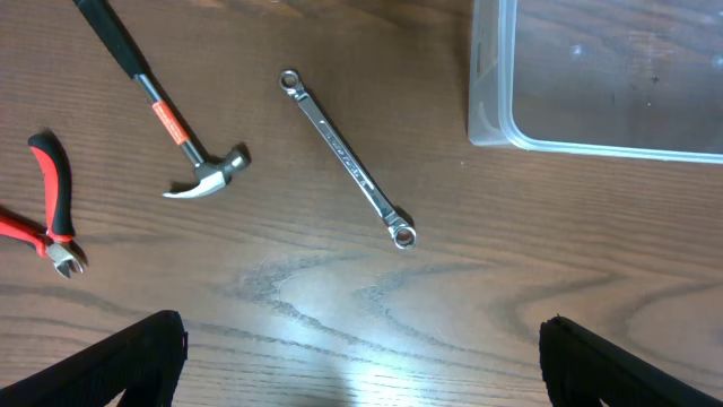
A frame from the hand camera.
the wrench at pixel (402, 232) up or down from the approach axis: Down
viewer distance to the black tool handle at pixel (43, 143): 27.6 centimeters
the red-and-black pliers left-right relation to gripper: Left
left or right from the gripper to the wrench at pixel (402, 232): Right
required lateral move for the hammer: Left
